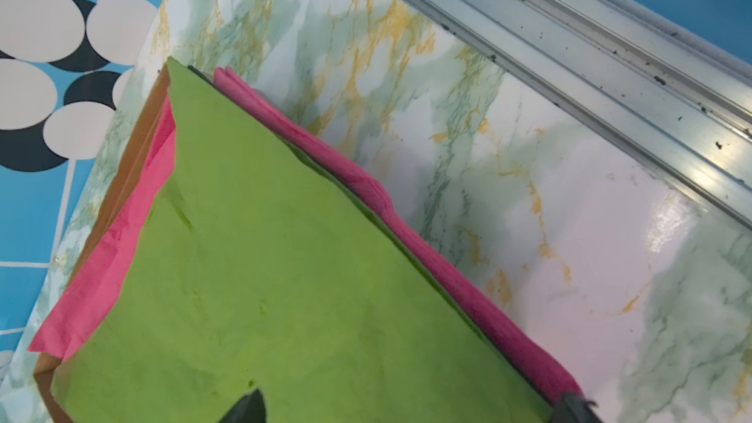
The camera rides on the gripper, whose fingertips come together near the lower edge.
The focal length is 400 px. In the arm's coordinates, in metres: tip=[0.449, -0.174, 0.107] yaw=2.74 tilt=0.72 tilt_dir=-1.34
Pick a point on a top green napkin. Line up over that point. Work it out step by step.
Top green napkin: pixel (295, 302)
Going straight down, the gripper lands at: (439, 380)
Error right in the picture ≈ -0.065 m
Error up in the picture ≈ 0.013 m
Picture right, in the arm's axes = (cos(yaw), sin(yaw)) = (cos(2.74), sin(2.74)) = (-0.920, 0.391)
Picture up, in the arm's axes = (-sin(yaw), cos(yaw)) = (-0.391, -0.920)
Move = error right * picture right + error up * picture up = -0.065 * (-0.920, 0.391) + 0.013 * (-0.391, -0.920) = (0.055, -0.037) m
Target = tip + move = (0.449, -0.174) + (0.055, -0.037) = (0.504, -0.211) m
Length of the move = sqrt(0.055^2 + (-0.037)^2) = 0.066 m
Lined up before moving (within 0.02 m)? 0.066 >= 0.02, so no
